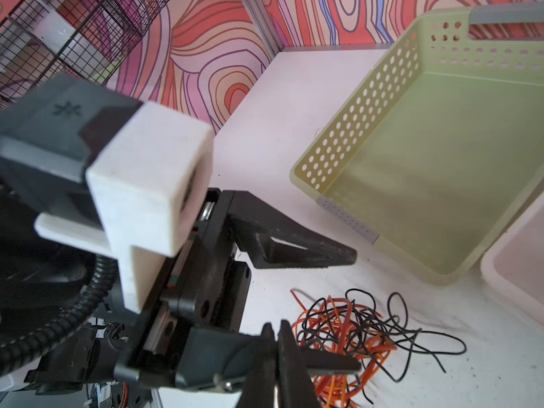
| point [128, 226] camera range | 6.5cm. |
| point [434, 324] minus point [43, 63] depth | -19.9cm. |
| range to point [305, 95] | 51.3cm. |
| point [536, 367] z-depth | 18.9cm. |
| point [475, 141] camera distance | 28.5cm. |
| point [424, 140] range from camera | 31.9cm. |
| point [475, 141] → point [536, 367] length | 22.4cm. |
